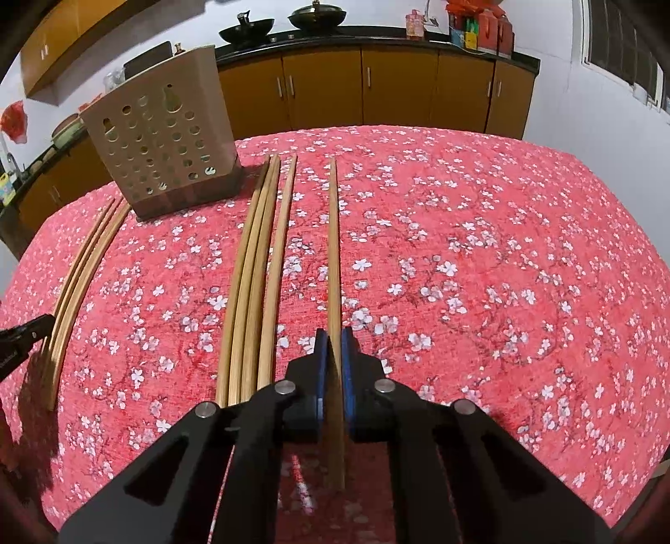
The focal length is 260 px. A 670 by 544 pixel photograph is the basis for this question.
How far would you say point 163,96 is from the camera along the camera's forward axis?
0.130 m

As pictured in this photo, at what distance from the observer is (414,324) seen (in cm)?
13.1

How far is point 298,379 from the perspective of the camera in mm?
84

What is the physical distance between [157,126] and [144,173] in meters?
0.051

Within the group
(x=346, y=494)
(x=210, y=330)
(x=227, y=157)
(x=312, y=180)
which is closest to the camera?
(x=346, y=494)

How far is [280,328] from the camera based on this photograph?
5.33 inches

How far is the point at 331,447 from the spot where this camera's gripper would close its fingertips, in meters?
0.053

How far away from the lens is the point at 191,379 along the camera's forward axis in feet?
0.383

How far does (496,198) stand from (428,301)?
0.146 m

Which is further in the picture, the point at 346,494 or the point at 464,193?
the point at 464,193

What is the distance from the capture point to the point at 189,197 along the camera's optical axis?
8.32 inches

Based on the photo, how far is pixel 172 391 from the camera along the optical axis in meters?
0.111

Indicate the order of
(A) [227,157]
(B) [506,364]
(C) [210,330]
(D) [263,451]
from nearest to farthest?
(D) [263,451] < (B) [506,364] < (C) [210,330] < (A) [227,157]

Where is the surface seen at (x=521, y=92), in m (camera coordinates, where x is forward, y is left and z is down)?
(0.989, -1.173, -1.126)

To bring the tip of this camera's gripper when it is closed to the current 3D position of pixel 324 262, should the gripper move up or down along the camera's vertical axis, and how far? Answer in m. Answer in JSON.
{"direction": "up", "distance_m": 0.043}

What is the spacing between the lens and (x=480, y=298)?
0.137 meters

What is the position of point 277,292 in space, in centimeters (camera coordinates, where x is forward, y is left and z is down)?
(14.8, 3.3, 1.2)

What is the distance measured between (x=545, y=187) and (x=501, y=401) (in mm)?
268

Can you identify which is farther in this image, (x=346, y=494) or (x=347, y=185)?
(x=347, y=185)

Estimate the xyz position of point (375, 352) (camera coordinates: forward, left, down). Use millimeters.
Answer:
(123, -20, 40)

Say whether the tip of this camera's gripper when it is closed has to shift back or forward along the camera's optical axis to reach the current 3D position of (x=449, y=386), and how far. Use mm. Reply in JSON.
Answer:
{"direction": "back", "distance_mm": 21}

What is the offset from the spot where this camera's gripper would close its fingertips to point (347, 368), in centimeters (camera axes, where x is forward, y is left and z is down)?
(-3.9, -0.4, -0.1)

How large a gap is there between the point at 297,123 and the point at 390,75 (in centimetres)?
54.2

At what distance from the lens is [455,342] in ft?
0.401

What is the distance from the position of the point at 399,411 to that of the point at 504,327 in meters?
0.098

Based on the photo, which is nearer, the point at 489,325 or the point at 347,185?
the point at 489,325

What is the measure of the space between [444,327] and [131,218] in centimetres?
32.1
